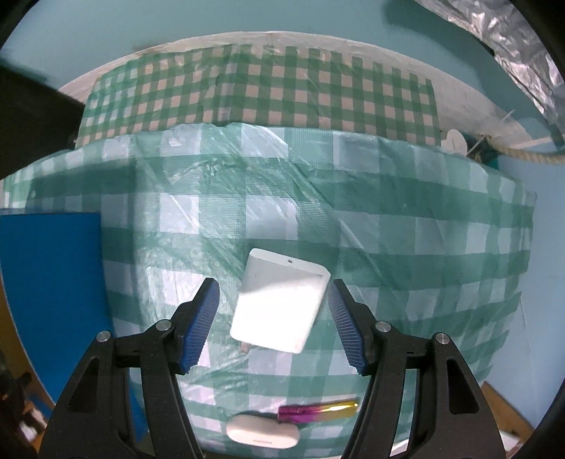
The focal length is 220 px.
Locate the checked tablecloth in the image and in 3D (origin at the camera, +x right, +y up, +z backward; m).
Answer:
(424, 247), at (0.122, -0.015, -0.146)

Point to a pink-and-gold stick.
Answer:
(317,413)

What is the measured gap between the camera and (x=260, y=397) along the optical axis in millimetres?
161

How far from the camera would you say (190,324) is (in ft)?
0.249

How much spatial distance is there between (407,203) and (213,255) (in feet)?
0.497

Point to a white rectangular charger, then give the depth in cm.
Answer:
[280, 304], 12.4 cm

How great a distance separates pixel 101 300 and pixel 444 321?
33.1 cm

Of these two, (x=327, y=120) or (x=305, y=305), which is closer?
(x=305, y=305)

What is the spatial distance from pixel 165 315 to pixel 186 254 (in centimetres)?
6.1

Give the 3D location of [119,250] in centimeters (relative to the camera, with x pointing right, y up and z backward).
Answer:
(-13.4, -1.9, -15.5)

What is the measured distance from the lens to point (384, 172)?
0.143m

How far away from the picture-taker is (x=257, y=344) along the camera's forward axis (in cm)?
12.7

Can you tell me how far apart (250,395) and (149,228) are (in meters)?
0.175

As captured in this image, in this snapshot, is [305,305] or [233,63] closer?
[305,305]

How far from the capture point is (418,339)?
6.6 cm

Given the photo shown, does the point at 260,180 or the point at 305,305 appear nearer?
the point at 305,305

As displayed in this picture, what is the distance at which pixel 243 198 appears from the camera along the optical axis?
14.9 cm

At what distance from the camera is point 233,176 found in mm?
148

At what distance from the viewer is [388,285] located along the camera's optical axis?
0.150m

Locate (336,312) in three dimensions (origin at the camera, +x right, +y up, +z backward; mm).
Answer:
(32, -43, -103)

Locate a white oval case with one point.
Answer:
(262, 432)
